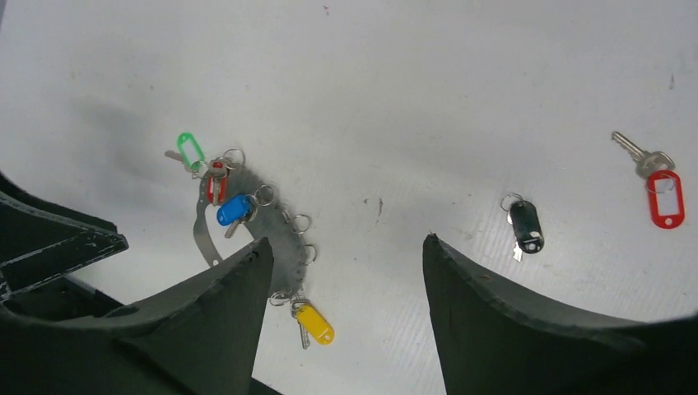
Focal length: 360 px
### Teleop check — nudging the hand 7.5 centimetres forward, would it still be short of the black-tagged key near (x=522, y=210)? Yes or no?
yes

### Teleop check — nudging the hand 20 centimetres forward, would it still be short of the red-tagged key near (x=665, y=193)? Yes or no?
no

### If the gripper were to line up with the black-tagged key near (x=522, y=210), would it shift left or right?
right

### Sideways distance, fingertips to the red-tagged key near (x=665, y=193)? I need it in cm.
25.9 centimetres to the right

